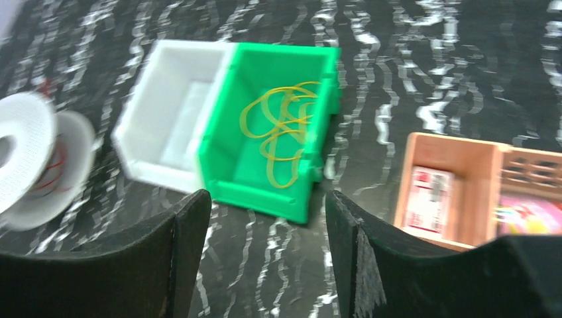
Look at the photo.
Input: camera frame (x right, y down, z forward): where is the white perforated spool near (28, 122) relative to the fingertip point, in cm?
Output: (-35.8, -7.5, 26.1)
